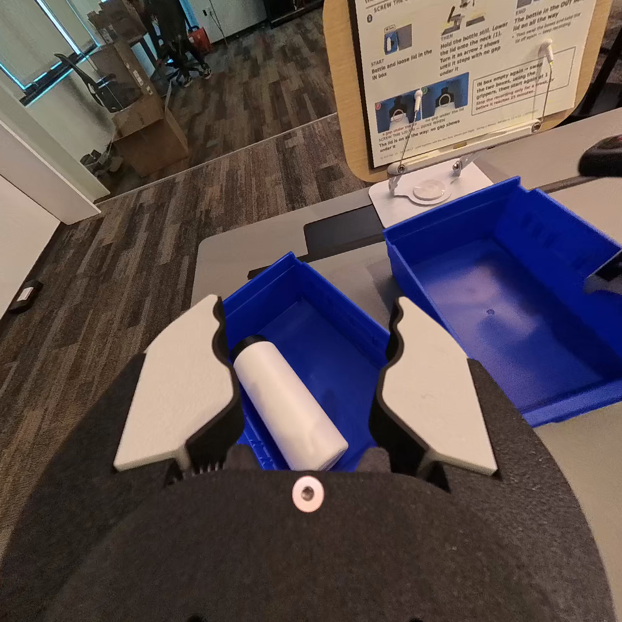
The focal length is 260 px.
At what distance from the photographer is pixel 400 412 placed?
6.9 centimetres

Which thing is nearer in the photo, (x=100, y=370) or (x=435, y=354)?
(x=435, y=354)

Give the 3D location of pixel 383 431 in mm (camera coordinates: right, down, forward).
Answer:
(20, 34, 73)

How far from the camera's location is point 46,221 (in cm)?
250.7

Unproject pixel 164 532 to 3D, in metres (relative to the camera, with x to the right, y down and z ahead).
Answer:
(-0.025, 0.037, 0.044)

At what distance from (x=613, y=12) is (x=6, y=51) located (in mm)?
5541

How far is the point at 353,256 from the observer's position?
51.8cm

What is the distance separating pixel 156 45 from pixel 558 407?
672.2 cm

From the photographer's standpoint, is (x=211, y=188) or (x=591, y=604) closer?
(x=591, y=604)

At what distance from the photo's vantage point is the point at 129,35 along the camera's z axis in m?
3.727

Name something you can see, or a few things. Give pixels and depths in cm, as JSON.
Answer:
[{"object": "white bottle", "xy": [286, 400], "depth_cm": 32.9}, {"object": "small blue bin", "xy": [339, 339], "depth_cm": 43.0}, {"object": "patterned carpet", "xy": [201, 118], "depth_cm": 335.8}, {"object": "grey tabletop", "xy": [256, 249], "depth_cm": 60.1}]

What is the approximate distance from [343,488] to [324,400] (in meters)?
0.351

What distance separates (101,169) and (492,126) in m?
4.010

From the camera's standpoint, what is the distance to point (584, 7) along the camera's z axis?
1.038 ft

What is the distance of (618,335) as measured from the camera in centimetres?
31.5

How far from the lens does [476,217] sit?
417 mm

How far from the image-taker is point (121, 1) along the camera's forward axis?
3507 mm

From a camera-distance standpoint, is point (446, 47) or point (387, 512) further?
point (446, 47)
